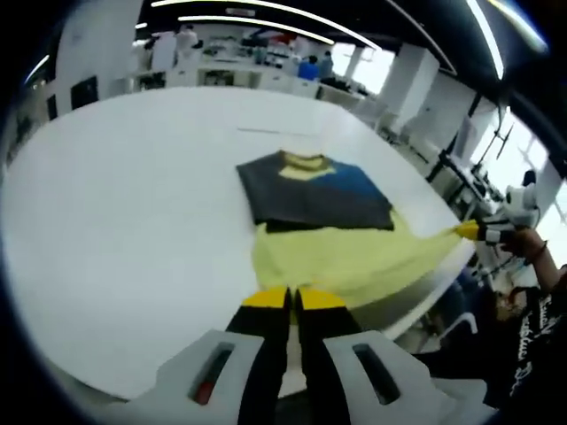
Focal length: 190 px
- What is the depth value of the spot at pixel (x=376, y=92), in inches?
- 154.6 inches
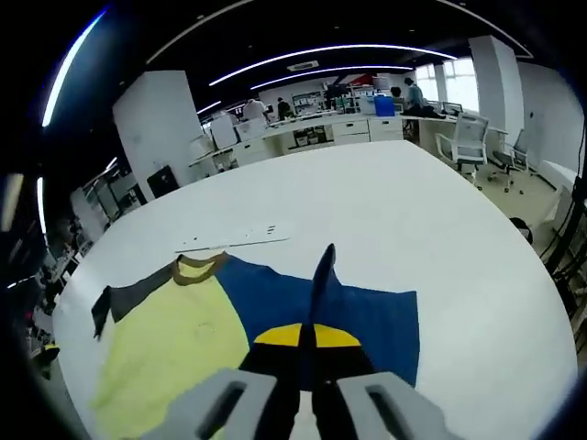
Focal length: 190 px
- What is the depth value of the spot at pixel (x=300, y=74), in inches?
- 178.4 inches
